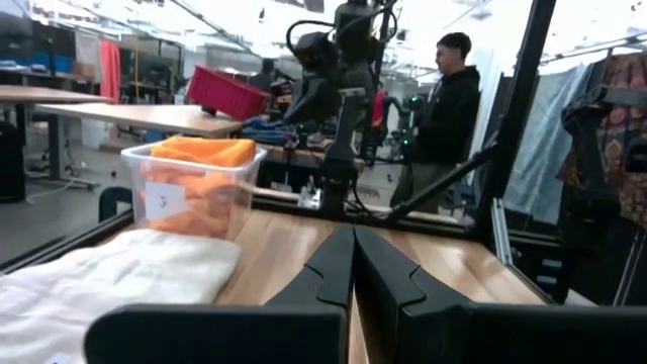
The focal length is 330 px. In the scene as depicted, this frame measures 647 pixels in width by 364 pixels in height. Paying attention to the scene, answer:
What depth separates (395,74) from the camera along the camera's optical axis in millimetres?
4546

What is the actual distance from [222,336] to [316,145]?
6.350 feet

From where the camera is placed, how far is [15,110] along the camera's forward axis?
3.05m

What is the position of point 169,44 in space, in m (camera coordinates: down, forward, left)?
(-2.094, 4.857, 2.338)

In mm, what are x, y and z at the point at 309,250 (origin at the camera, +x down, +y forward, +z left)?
(121, 607, 29)

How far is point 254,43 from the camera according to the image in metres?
4.97

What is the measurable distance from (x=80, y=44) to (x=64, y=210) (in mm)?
2917

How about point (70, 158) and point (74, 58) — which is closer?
point (70, 158)

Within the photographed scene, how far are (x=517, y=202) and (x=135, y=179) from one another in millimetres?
3444

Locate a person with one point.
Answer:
[445, 101]

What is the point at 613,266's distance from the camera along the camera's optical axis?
2.11 m

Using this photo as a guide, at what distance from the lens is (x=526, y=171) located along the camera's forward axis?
10.160 ft

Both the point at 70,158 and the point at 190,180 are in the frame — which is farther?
the point at 70,158

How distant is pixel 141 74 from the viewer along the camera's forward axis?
4763 millimetres

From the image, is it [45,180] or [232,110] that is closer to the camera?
[232,110]

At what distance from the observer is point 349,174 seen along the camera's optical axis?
75.4cm

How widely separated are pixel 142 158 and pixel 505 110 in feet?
2.37

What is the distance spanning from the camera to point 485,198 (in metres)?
0.76
